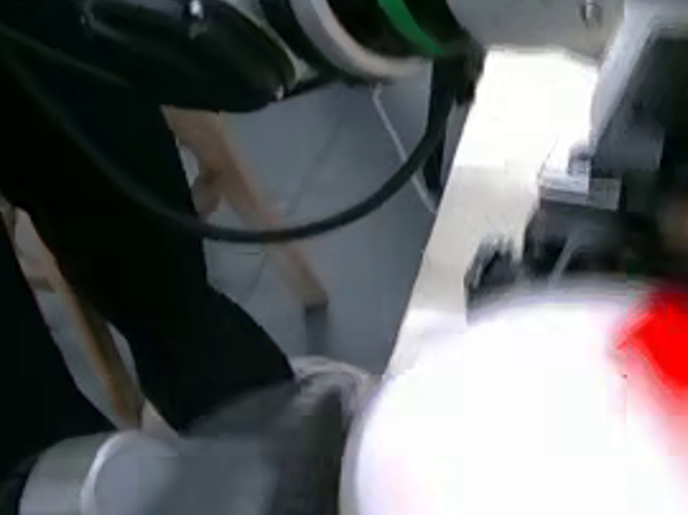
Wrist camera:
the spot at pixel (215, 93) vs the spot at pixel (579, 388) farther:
The spot at pixel (215, 93).
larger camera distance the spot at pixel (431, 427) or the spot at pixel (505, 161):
The spot at pixel (505, 161).
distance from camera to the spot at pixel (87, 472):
17.8 inches.
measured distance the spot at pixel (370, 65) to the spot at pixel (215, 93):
1.9 inches.
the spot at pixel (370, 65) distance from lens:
10.4 inches.
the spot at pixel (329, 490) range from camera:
3.5 inches.
